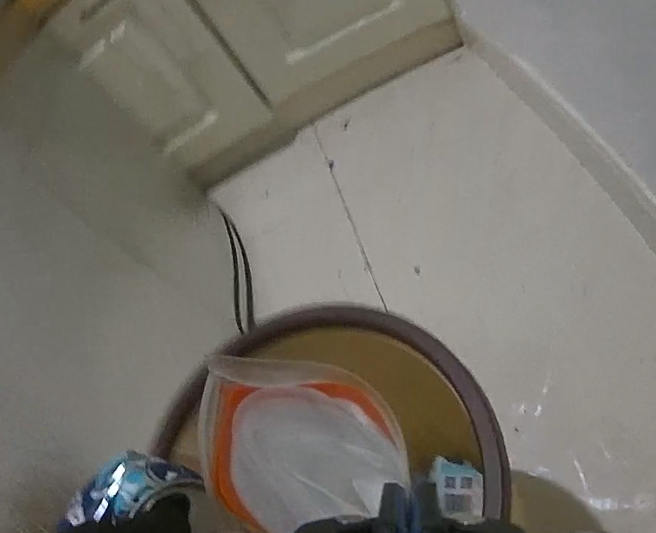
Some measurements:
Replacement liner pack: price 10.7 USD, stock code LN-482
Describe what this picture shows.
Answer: A gripper is over a round tan bin with a brown rim, with a clear and orange plastic package at the bin's opening, on a pale floor near cream cabinet doors.
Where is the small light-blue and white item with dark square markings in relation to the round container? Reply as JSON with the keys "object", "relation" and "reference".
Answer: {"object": "small light-blue and white item", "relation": "in", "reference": "round container"}
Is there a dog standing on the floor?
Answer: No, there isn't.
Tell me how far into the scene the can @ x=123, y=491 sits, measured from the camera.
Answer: 21.2 centimeters
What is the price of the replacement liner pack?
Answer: The replacement liner pack costs 10.7 USD.
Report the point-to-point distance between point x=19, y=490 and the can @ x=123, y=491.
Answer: 16.0 centimeters
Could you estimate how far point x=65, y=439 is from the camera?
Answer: 36.8 centimeters
